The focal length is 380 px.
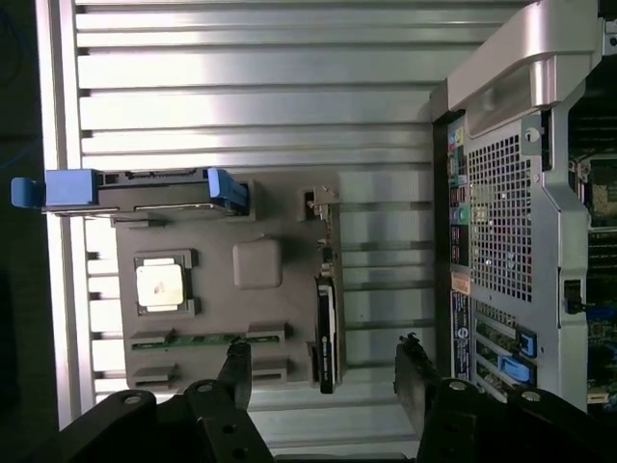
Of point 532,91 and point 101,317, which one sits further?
point 101,317

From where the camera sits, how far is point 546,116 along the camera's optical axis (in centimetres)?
22.8

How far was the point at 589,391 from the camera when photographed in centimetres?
36.8

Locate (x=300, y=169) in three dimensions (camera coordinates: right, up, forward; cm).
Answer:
(-0.7, 6.6, 37.6)

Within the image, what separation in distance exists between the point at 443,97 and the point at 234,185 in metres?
0.204

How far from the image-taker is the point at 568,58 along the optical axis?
213 millimetres

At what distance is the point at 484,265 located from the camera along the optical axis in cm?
30.0

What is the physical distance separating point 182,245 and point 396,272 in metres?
0.212

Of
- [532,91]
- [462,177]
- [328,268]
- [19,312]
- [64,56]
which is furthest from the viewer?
[19,312]

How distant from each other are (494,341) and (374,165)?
0.191 meters

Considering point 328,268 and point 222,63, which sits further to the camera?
point 222,63

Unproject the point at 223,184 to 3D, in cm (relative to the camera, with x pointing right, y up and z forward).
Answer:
(-4.8, 2.9, 21.6)

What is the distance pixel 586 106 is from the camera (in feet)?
1.181

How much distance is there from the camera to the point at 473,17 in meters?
0.374

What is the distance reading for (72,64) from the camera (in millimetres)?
367

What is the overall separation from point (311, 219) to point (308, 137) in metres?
0.081

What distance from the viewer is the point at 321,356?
0.992 feet
